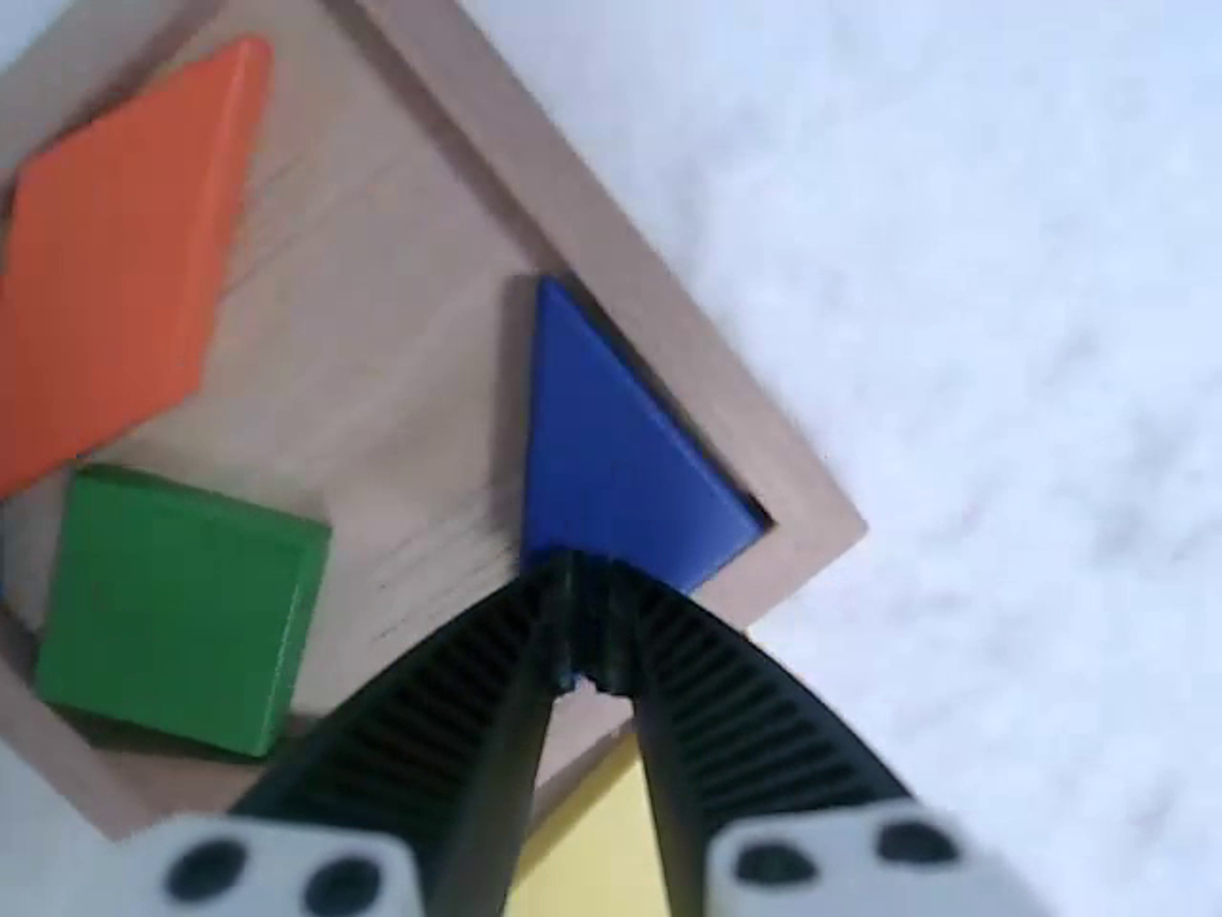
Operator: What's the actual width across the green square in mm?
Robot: 35 mm
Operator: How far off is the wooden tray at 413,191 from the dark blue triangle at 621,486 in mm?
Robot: 49 mm
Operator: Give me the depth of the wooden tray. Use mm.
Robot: 116 mm
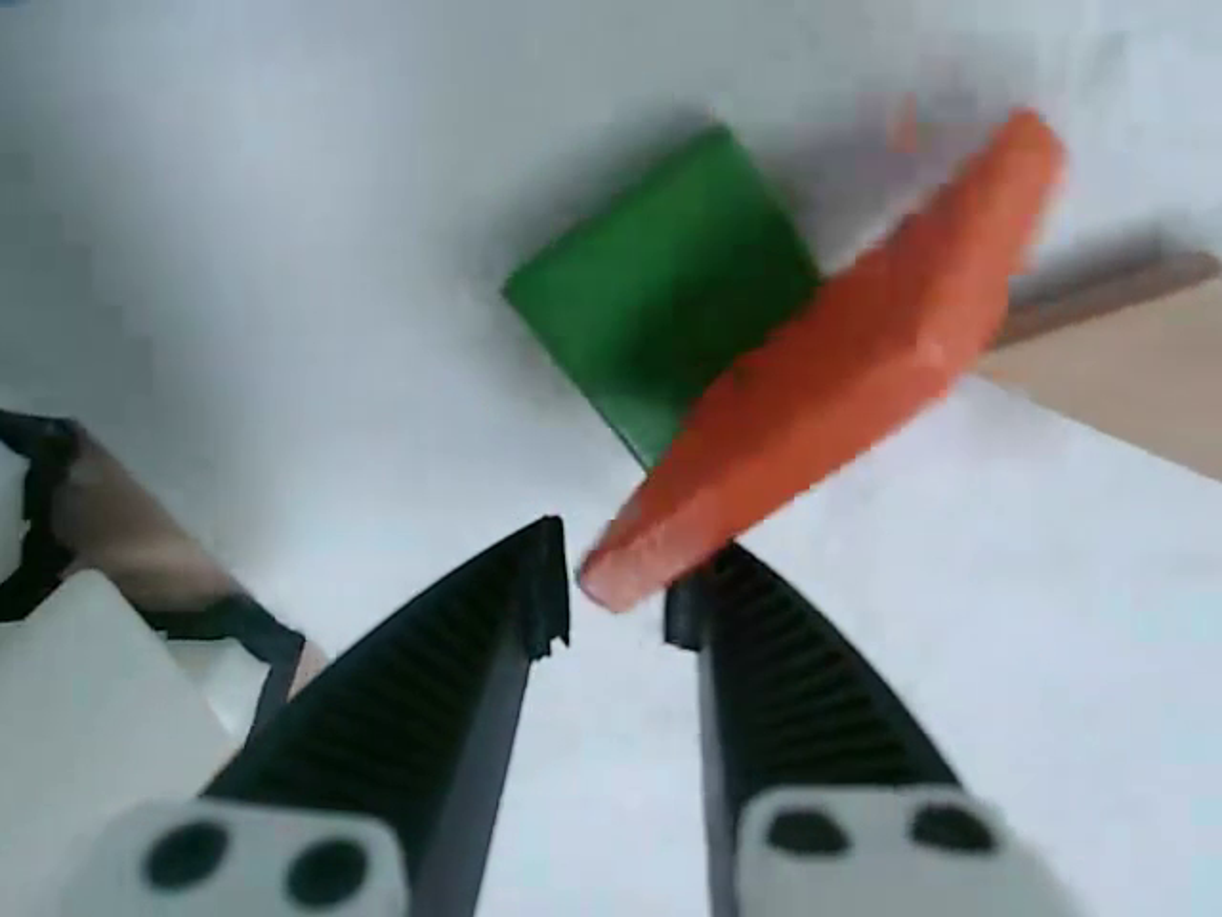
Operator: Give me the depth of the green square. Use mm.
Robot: 121 mm
